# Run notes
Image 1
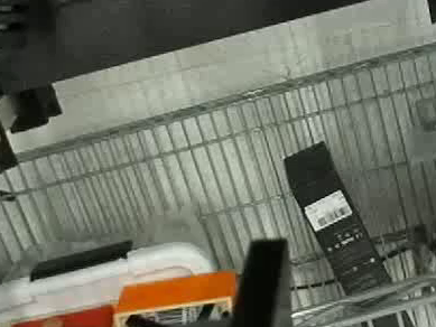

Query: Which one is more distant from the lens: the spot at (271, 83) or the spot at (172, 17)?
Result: the spot at (271, 83)
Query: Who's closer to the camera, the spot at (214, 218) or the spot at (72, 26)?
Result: the spot at (72, 26)
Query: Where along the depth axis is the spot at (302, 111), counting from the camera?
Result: 1.24 m
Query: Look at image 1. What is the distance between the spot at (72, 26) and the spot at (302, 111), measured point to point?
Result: 0.79 m
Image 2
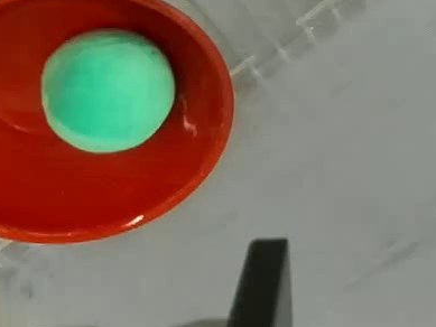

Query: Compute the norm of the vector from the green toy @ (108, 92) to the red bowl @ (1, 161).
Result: 0.08 m
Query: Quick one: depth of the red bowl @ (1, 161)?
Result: 0.47 m
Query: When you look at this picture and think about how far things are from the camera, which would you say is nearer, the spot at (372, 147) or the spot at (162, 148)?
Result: the spot at (162, 148)
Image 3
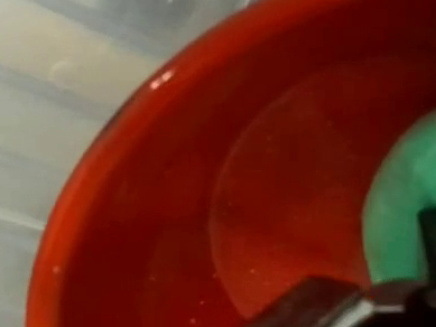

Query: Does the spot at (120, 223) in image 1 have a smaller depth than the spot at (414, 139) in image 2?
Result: no
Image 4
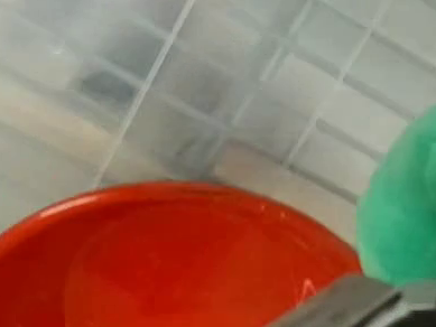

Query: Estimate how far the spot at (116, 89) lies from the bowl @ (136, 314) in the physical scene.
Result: 0.09 m
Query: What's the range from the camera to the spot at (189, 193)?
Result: 0.27 m
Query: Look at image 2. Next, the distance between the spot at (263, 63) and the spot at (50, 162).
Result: 0.13 m
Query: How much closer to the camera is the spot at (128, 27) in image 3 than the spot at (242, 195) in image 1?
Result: 1.12 m
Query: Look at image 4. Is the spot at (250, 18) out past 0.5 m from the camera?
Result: no
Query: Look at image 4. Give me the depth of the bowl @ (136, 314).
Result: 0.33 m
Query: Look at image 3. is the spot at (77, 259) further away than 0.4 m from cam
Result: no
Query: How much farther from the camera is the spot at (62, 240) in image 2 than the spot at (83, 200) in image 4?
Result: 0.18 m
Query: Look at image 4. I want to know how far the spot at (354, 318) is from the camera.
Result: 0.12 m
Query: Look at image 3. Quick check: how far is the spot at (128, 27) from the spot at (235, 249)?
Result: 0.06 m
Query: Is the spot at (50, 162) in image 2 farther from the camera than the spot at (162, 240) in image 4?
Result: yes
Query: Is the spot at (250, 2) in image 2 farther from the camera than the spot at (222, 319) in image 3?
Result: yes
